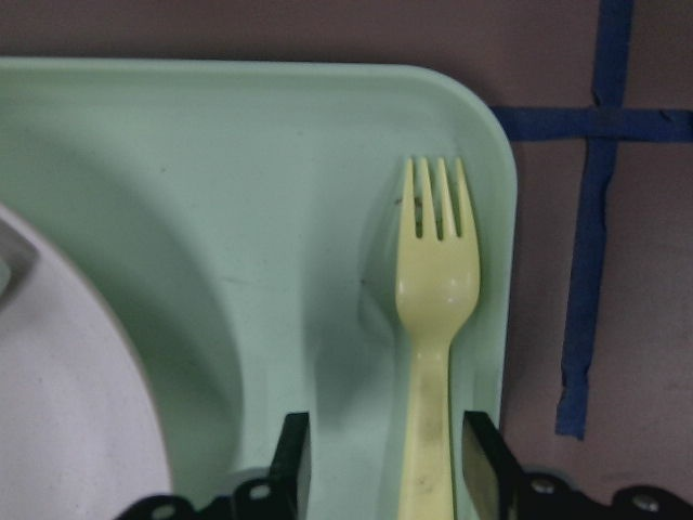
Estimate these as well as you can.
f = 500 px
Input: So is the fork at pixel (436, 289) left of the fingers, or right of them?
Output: right
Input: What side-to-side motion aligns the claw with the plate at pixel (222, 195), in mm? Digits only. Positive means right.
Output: -51
